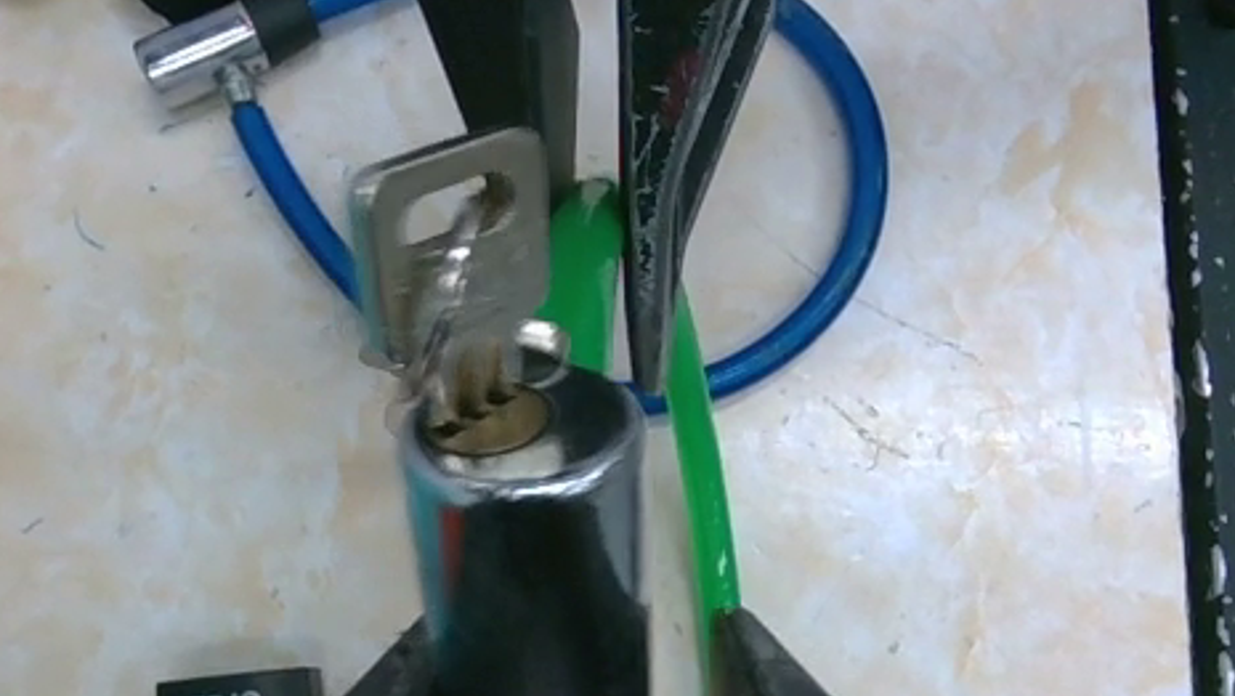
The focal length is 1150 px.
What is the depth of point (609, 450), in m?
0.10
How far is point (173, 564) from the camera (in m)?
0.36
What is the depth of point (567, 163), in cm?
19.8
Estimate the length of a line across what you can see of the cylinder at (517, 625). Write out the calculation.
True size ≈ 2.2 cm
Edges: (429, 627), (647, 623)
Size in pixels = √((647 - 429)² + (627 - 623)²) = 218 px
